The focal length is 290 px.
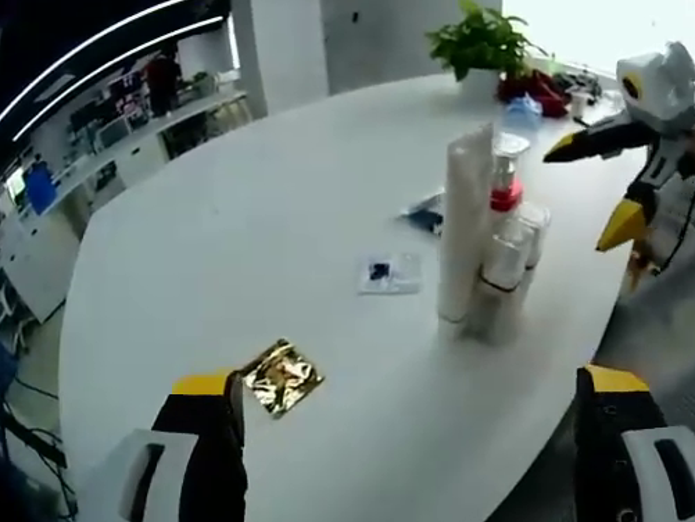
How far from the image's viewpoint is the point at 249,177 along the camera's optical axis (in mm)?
595

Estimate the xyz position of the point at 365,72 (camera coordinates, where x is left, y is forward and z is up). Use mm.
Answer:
(-114, 2677, 1992)

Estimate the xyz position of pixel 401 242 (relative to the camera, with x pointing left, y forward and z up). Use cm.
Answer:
(-6.7, 36.2, 2.3)

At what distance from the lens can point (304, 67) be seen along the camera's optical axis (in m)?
2.367

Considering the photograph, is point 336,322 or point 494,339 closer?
point 494,339

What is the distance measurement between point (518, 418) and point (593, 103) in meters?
1.413

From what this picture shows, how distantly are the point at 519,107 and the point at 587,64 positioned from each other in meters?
1.602

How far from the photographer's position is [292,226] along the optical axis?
0.427 meters

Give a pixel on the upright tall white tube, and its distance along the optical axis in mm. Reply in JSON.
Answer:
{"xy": [462, 228], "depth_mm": 164}

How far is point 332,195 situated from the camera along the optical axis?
47.3cm

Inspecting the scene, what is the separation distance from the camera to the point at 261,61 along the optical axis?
6.852 feet

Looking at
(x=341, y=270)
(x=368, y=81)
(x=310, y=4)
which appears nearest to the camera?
(x=341, y=270)

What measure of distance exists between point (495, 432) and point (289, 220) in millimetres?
383

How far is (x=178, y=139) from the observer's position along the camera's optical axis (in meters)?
2.586

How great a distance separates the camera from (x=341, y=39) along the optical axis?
8.335 feet

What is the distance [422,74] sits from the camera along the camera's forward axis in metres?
2.311

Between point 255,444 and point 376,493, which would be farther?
point 255,444

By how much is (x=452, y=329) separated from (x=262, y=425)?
19.2cm
